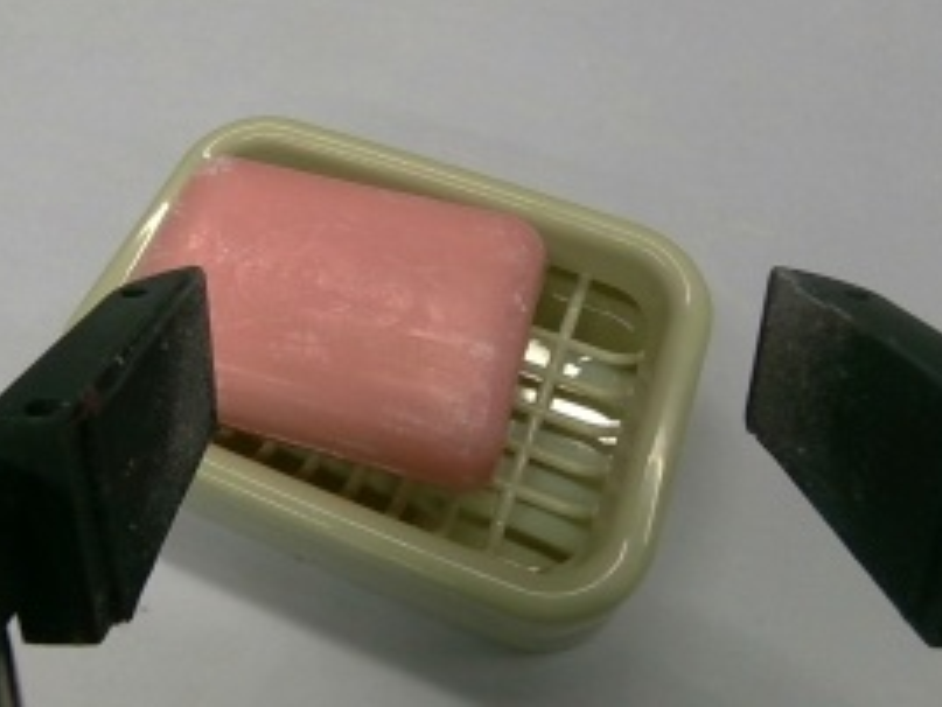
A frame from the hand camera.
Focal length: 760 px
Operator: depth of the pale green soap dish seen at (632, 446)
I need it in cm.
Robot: 14.2 cm
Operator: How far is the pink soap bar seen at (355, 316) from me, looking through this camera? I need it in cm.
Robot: 13.9 cm
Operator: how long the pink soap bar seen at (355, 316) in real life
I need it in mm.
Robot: 76 mm
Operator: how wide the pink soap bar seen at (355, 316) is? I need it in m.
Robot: 0.053 m
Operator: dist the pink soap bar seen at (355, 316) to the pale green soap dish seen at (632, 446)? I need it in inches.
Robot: 2.2 in
